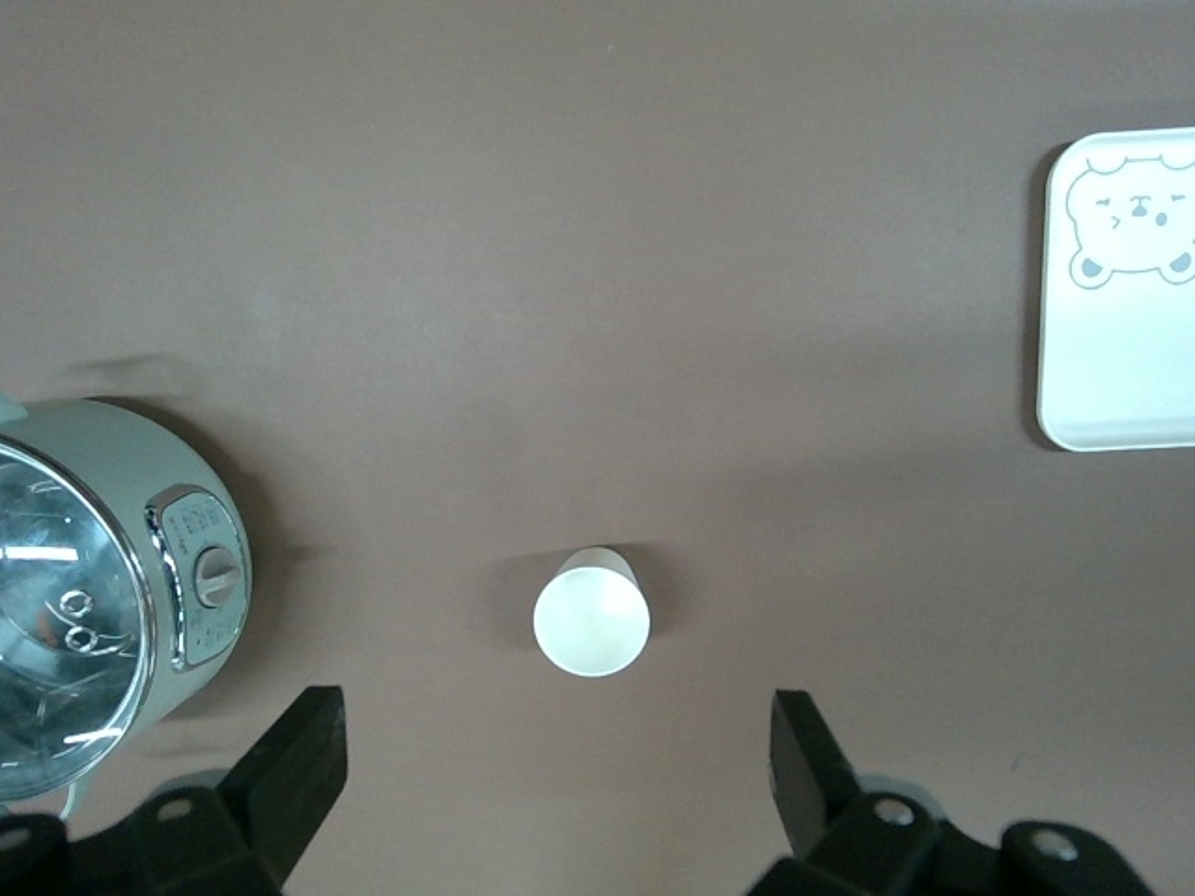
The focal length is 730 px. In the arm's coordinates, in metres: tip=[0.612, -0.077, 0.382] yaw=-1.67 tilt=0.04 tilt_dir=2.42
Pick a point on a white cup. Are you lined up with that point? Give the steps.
White cup: at (590, 611)
Going straight down, the gripper lands at: (603, 475)
Error right in the image ~ -0.006 m
Error up in the image ~ -0.078 m
Image right, in the arm's axes = (cos(yaw), sin(yaw)) = (cos(-1.67), sin(-1.67)) = (-0.099, -0.995)
Image up, in the arm's axes = (-sin(yaw), cos(yaw)) = (0.995, -0.099)
Move = error right * image right + error up * image up = -0.006 * (-0.099, -0.995) + (-0.078) * (0.995, -0.099) = (-0.077, 0.014) m
Target = tip + move = (0.612, -0.077) + (-0.077, 0.014) = (0.535, -0.063) m
Distance to move = sqrt((-0.077)**2 + 0.014**2) = 0.078 m
Lined up (within 0.02 m)? 0.078 >= 0.02, so no
